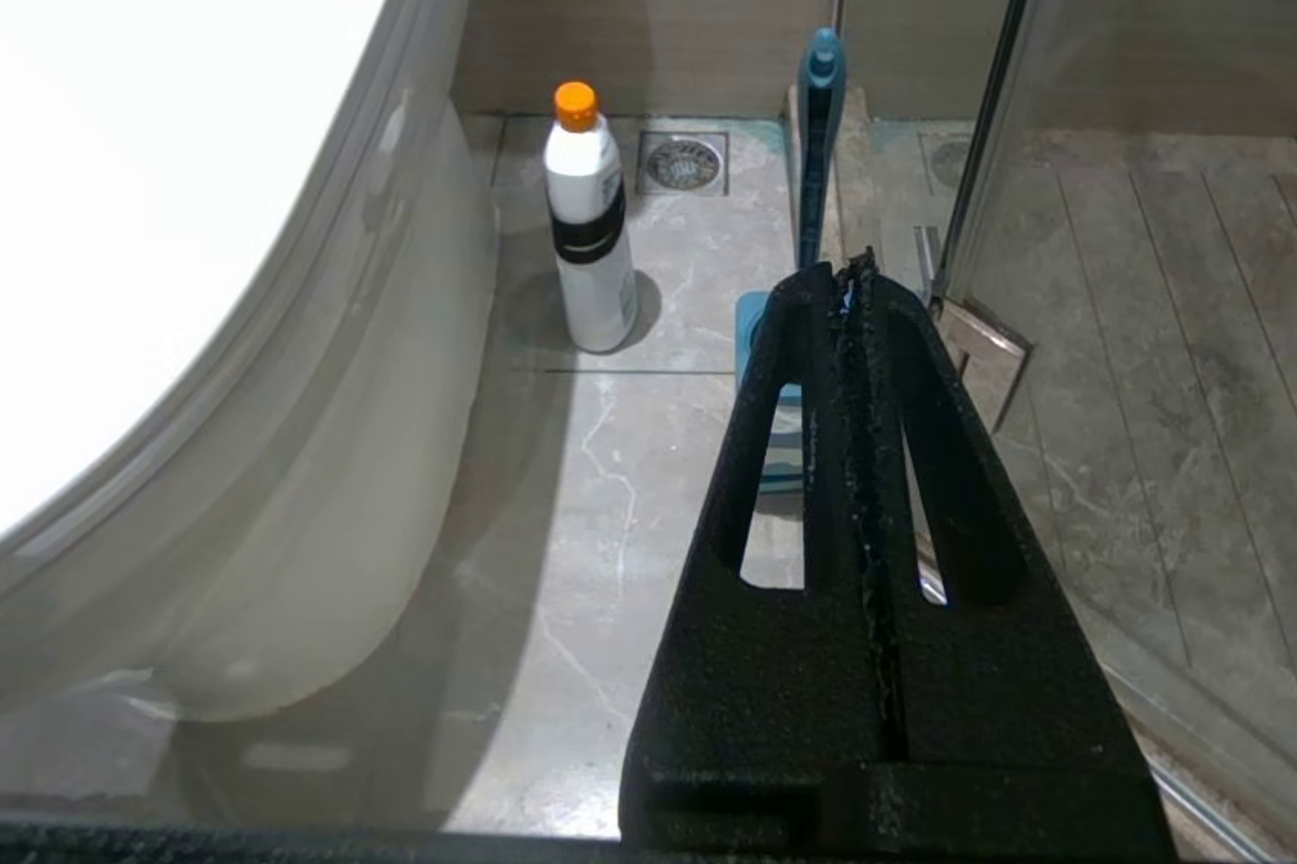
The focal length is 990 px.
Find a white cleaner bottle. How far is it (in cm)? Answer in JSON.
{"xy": [580, 152], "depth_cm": 72.1}
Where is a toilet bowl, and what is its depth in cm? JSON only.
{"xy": [132, 217], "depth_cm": 42.4}
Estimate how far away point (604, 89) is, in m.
1.01
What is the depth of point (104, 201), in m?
0.43
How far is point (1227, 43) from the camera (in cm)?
36.2
